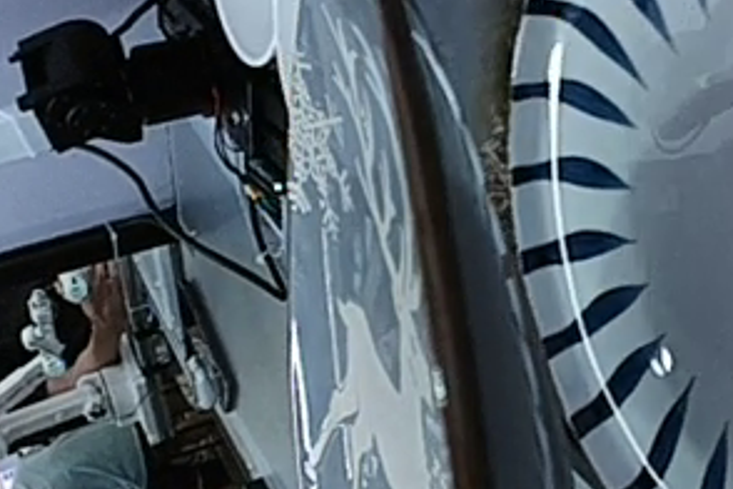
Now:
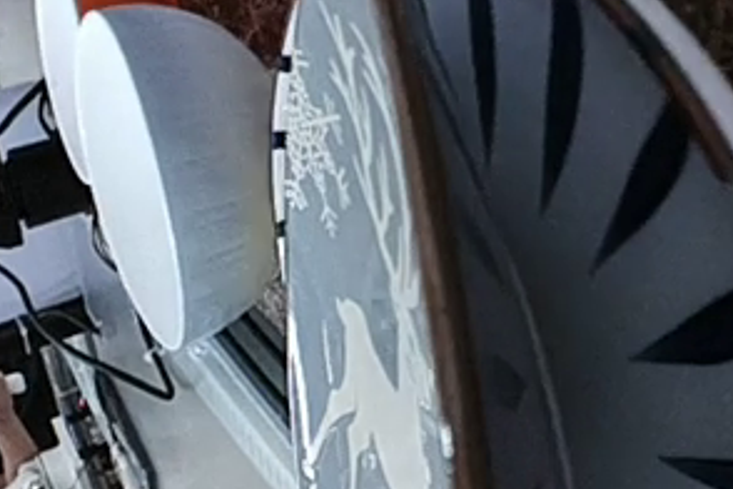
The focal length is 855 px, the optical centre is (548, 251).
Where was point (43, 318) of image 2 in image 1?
[134, 225]
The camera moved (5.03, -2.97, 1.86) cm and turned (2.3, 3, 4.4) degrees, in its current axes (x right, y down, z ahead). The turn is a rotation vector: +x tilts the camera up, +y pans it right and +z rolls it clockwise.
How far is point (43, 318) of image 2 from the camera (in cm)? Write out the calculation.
Match in image 1: (134, 225)
Lens distortion: too large to triangulate
Depth by eye ≈ 80.0 cm
